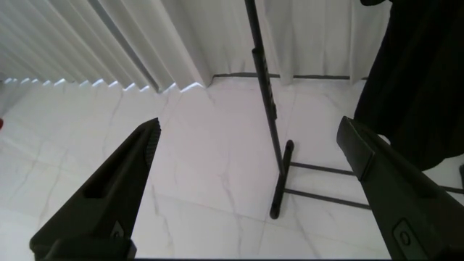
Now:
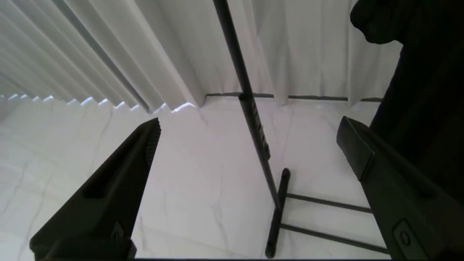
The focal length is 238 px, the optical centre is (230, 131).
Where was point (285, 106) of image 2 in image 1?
[289, 85]
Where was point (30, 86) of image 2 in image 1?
[42, 70]
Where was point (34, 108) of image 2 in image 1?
[46, 91]
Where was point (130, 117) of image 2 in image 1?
[139, 98]
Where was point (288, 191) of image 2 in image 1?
[292, 160]
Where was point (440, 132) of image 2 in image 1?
[427, 75]
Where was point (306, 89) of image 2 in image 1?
[309, 69]
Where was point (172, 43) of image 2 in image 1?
[183, 23]
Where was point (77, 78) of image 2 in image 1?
[89, 60]
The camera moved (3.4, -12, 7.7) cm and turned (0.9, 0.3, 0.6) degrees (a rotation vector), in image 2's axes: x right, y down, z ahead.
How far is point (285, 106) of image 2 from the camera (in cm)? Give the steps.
In image 1: (289, 85)
Lens distortion: small
Corrected for the turn = (289, 85) rotated by (-0.9, -0.3, -0.6) degrees = (287, 88)
Parallax in y = 88 - 106 = -18 px
Pixels from centre = 88 - 131 = -43 px
Depth = (focal length * move down - pixels from centre * move ahead) / parallax = (238 * (-12) - (-43) * 7.7) / (-18) = (-2856 - (-331.1)) / (-18) = -2524.9 / (-18) = 140.3 cm
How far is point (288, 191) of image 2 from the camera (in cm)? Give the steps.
In image 1: (292, 160)
Lens distortion: small
Corrected for the turn = (292, 160) rotated by (-0.9, -0.3, -0.6) degrees = (291, 163)
Parallax in y = 163 - 191 = -28 px
Pixels from centre = 163 - 131 = 32 px
Depth = (focal length * move down - pixels from centre * move ahead) / parallax = (238 * (-12) - 32 * 7.7) / (-28) = (-2856 - 246.4) / (-28) = -3102.4 / (-28) = 110.8 cm
